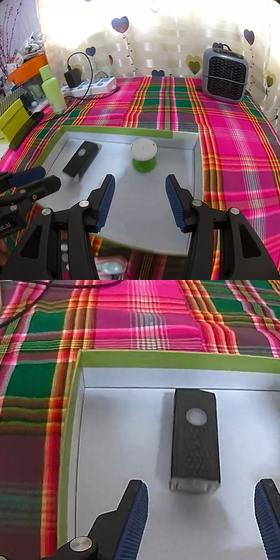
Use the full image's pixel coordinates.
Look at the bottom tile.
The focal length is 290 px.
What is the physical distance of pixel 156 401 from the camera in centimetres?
20.6

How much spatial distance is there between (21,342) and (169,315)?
144mm

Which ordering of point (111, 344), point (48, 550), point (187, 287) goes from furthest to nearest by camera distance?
1. point (187, 287)
2. point (111, 344)
3. point (48, 550)

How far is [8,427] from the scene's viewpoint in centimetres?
18.8

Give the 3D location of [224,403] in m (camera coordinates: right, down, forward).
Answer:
(0.062, -0.013, 0.209)

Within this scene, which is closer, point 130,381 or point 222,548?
point 222,548

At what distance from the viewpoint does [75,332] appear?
25.3 cm

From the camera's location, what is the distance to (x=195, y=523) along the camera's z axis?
0.509 feet

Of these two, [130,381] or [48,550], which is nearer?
[48,550]

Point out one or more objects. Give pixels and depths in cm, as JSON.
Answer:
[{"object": "tray", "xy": [201, 362], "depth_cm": 19.5}]

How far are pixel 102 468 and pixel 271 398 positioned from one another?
139 mm

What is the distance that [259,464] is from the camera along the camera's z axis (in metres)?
0.18

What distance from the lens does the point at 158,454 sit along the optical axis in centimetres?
18.1

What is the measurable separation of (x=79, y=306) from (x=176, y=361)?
0.15 metres

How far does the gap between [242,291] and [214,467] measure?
0.915 feet

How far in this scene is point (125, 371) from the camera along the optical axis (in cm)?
19.9

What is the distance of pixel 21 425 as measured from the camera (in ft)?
0.62

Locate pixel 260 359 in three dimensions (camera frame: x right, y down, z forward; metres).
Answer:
(0.084, -0.044, 0.193)
